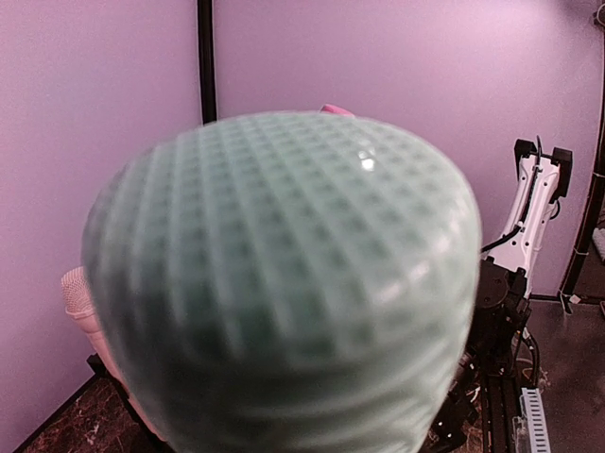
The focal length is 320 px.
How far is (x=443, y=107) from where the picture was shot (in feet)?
2.126

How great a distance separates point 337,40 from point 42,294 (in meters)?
0.809

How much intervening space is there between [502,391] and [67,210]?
855 mm

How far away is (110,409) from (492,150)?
3.137 ft

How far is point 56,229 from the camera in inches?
18.19

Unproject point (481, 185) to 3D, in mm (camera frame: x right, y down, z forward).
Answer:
(443, -101, 679)

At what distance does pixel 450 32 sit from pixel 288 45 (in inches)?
15.23

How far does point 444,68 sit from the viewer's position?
0.613m

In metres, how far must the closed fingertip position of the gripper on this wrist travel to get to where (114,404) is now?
0.564

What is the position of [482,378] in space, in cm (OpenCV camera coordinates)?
(35.5, 28.5, 49.6)

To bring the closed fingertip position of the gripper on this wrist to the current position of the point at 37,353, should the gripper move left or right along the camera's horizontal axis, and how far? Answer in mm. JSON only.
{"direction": "left", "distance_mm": 459}

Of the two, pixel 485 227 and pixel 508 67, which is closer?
pixel 508 67

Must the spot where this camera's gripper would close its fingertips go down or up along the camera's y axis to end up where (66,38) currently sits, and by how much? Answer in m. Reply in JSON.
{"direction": "up", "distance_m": 0.384}

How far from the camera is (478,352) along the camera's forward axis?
29.9cm

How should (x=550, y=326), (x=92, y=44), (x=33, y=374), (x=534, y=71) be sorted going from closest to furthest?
1. (x=33, y=374)
2. (x=92, y=44)
3. (x=534, y=71)
4. (x=550, y=326)

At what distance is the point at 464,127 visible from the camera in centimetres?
64.8

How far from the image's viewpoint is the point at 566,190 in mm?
377

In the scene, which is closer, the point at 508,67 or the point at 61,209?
the point at 61,209

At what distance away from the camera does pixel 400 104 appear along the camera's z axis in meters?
0.681

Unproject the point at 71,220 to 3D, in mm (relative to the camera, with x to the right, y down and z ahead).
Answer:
(-404, -14, 492)

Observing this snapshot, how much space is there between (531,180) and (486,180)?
0.325 m

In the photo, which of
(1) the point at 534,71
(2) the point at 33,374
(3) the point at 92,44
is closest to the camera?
(2) the point at 33,374

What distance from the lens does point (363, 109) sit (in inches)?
28.15

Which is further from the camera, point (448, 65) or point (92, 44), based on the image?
point (448, 65)

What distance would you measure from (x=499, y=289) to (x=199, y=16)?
899 millimetres

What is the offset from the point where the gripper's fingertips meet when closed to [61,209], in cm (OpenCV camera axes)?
(-41.2, -8.6, 37.8)

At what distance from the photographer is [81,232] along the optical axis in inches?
20.33
